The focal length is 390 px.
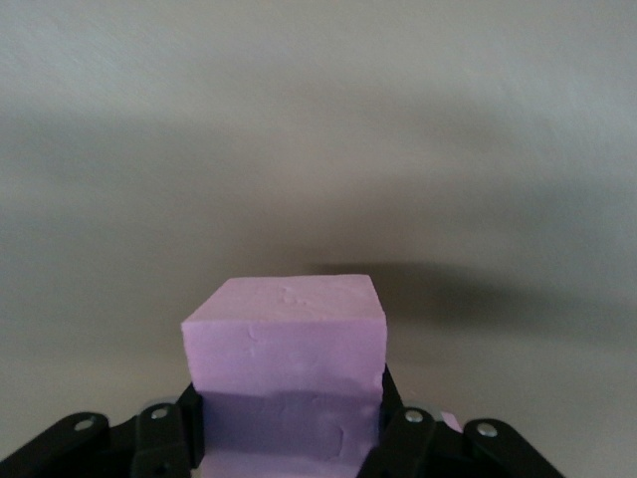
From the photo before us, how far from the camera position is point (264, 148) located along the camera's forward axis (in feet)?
0.69

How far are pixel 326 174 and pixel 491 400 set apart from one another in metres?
0.19

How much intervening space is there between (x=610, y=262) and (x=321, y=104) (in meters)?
0.20

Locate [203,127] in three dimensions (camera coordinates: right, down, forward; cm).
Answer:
(-6.4, -6.2, 20.8)

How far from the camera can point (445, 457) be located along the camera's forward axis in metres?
0.10

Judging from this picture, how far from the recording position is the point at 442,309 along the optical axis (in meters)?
0.24

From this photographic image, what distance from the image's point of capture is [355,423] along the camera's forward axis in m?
0.12

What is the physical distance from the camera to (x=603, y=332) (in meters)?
0.24

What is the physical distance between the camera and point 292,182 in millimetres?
217

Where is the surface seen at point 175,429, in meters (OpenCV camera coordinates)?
(-0.039, 0.050, 0.103)

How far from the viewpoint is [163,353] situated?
24.6cm

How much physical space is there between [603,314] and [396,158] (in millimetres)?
167

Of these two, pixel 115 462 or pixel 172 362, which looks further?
pixel 172 362

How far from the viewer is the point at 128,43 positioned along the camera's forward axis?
0.20 m

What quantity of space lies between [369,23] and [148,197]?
151mm

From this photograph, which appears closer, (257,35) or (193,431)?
(193,431)

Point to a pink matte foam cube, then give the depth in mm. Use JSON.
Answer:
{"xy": [288, 373], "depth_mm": 116}

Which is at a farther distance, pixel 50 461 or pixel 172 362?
pixel 172 362
